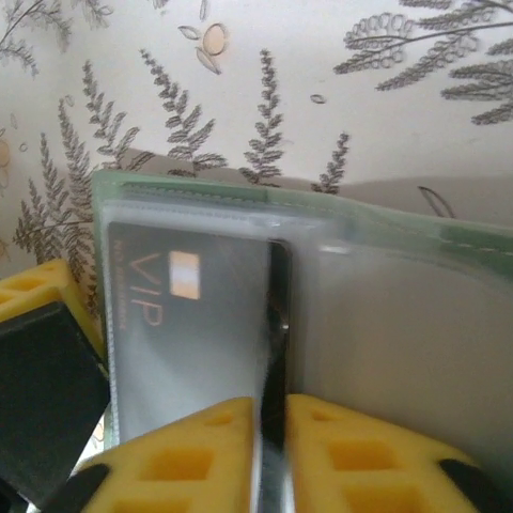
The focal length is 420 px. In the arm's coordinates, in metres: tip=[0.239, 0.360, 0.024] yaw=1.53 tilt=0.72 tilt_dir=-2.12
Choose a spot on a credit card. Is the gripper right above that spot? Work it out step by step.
Credit card: pixel (275, 321)
Where the gripper would land: (279, 409)
Error right in the image ≈ -0.001 m
Error up in the image ≈ 0.021 m
Image right, in the arm's axes = (cos(yaw), sin(yaw)) = (cos(1.53), sin(1.53)) = (0.041, 0.999)
Image up, in the arm's axes = (-sin(yaw), cos(yaw)) = (-0.999, 0.041)
Move = error right × image right + error up × image up = -0.001 × (0.041, 0.999) + 0.021 × (-0.999, 0.041) = (-0.021, 0.000) m
New position = tip + move = (0.239, 0.360) + (-0.021, 0.000) = (0.218, 0.360) m
Length of the move = √((-0.021)² + 0.000²) = 0.021 m
Lined up (within 0.02 m)? 0.021 ≥ 0.02, so no
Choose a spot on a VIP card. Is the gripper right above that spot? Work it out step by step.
VIP card: pixel (160, 321)
Where the gripper would land: (279, 409)
Error right in the image ≈ -0.037 m
Error up in the image ≈ 0.017 m
Image right, in the arm's axes = (cos(yaw), sin(yaw)) = (cos(1.53), sin(1.53)) = (0.041, 0.999)
Image up, in the arm's axes = (-sin(yaw), cos(yaw)) = (-0.999, 0.041)
Move = error right × image right + error up × image up = -0.037 × (0.041, 0.999) + 0.017 × (-0.999, 0.041) = (-0.019, -0.036) m
New position = tip + move = (0.239, 0.360) + (-0.019, -0.036) = (0.220, 0.324) m
Length of the move = √((-0.019)² + (-0.036)²) = 0.041 m
Lined up (within 0.02 m)? 0.041 ≥ 0.02, so no
